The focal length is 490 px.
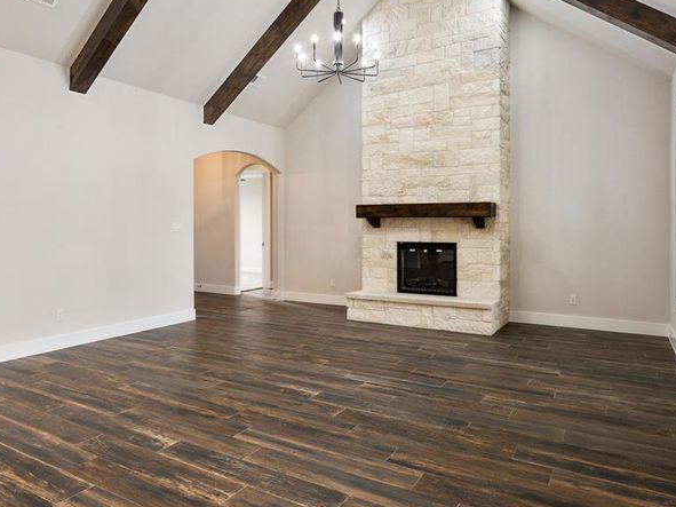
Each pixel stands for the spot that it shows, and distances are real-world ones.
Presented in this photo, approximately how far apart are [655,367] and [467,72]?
12.4 feet

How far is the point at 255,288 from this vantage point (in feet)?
32.3

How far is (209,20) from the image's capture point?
546 centimetres

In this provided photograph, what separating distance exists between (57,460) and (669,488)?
10.3ft

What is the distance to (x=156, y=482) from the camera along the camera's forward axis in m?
2.46

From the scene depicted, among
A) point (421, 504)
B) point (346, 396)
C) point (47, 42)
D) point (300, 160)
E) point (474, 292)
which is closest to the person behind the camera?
point (421, 504)

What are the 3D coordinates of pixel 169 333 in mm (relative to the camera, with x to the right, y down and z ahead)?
(-1998, 944, 5845)

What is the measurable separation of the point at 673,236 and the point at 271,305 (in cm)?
540

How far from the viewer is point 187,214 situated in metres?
6.59

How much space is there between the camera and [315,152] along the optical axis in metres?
7.99

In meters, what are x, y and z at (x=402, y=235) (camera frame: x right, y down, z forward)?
(0.85, -0.25, 6.52)

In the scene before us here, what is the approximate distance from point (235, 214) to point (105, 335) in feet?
12.6

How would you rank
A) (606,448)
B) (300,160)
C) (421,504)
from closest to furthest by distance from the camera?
(421,504), (606,448), (300,160)

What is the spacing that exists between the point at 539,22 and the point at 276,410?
5629 mm

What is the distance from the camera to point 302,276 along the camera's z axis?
324 inches

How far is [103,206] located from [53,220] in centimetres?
60

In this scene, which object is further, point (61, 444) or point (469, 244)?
point (469, 244)

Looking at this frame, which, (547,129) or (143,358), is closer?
(143,358)

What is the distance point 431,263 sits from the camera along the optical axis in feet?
21.0

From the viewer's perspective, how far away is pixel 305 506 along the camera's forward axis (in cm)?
227

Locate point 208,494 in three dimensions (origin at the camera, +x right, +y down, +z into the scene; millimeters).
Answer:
(-612, 1138, 2356)

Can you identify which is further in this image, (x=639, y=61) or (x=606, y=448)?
(x=639, y=61)

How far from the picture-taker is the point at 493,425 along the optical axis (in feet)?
10.4
